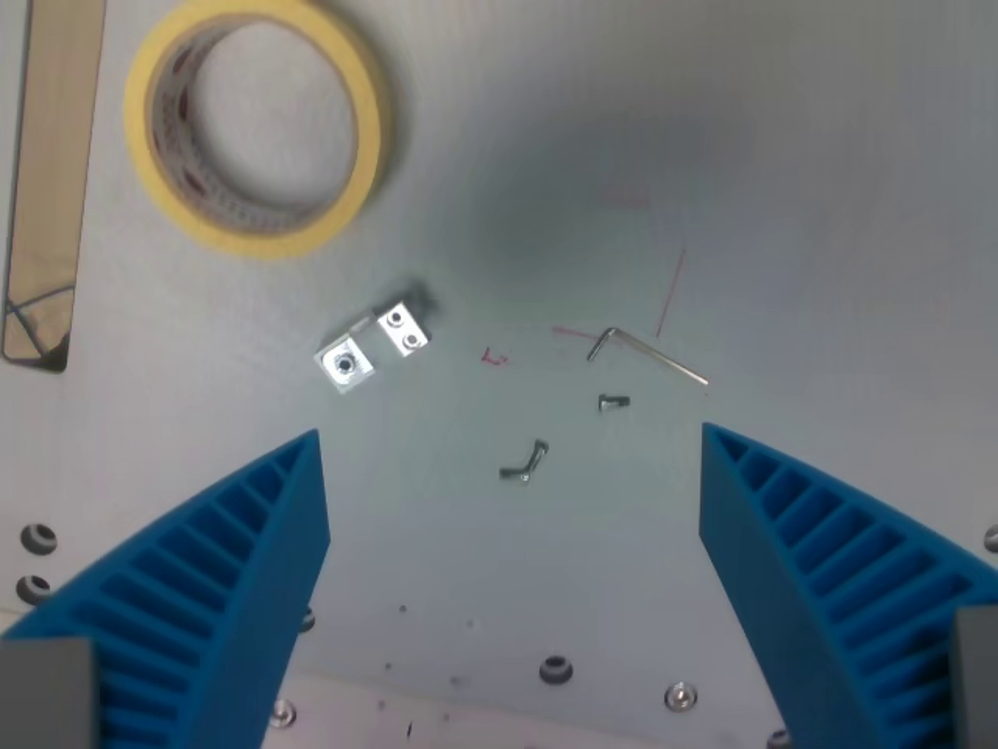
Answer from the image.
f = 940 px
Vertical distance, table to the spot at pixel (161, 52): 4.4 cm
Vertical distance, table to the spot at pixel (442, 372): 0.0 cm
